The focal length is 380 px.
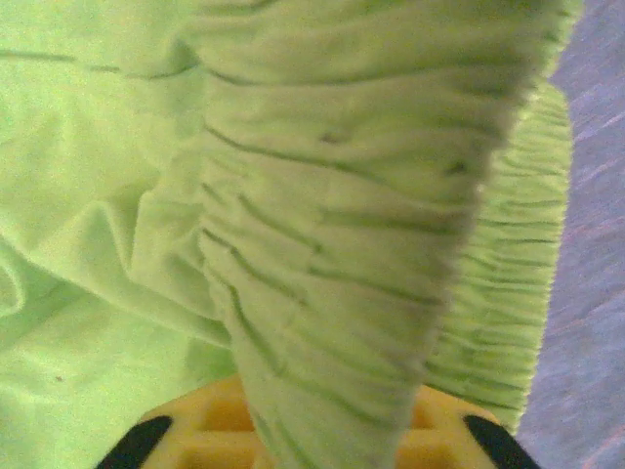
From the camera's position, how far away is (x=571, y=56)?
18.6cm

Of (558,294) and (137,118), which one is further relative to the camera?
(558,294)

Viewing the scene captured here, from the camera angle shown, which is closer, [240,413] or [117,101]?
[240,413]

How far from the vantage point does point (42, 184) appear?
130mm

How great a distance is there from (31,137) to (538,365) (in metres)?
0.292

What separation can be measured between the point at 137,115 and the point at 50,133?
0.107 feet

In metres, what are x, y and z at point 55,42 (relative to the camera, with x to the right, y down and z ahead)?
(-0.088, -0.063, 0.127)

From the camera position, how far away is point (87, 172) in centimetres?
13.3

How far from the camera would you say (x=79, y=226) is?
0.124 m

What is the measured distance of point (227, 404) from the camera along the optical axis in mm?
71

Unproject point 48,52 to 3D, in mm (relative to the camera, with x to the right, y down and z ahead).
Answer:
(-91, -60, 128)

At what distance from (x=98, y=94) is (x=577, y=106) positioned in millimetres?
221

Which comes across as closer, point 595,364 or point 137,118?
point 137,118

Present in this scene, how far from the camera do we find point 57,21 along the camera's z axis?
125 mm

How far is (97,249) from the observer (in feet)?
0.409

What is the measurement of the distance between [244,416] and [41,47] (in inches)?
5.37

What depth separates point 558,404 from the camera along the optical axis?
25.8cm

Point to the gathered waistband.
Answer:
[322, 195]
